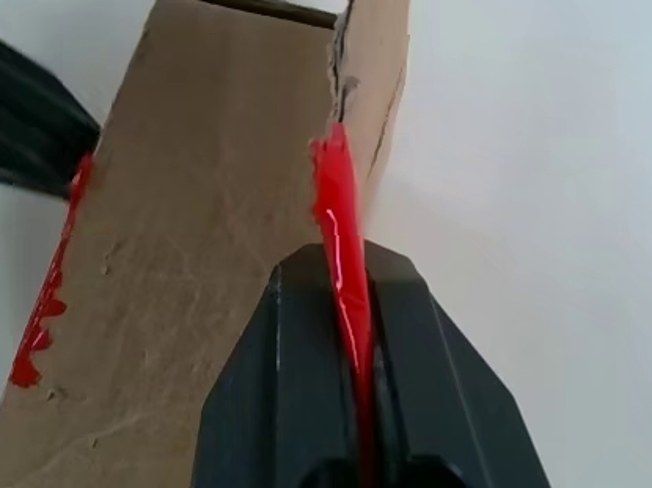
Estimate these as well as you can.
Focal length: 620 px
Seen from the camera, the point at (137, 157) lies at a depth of 129 millimeters.
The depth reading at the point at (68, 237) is 123 millimeters.
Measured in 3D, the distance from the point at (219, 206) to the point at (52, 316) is 38 millimeters.
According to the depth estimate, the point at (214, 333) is 116 millimeters from the camera.
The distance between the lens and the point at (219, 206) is 125 millimeters.
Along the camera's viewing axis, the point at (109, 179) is 126 millimeters out.
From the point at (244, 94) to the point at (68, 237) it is 48 millimeters.
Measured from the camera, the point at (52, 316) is 116 millimeters away.
